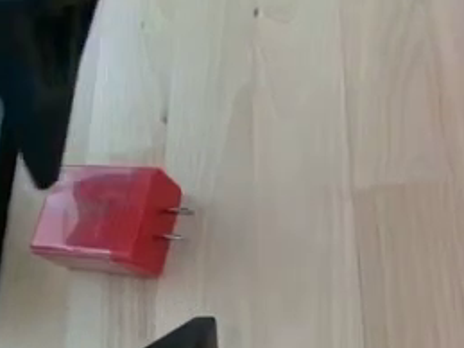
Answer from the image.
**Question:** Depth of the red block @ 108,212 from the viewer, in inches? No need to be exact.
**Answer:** 10 inches

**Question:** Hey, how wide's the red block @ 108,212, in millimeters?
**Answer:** 61 millimeters

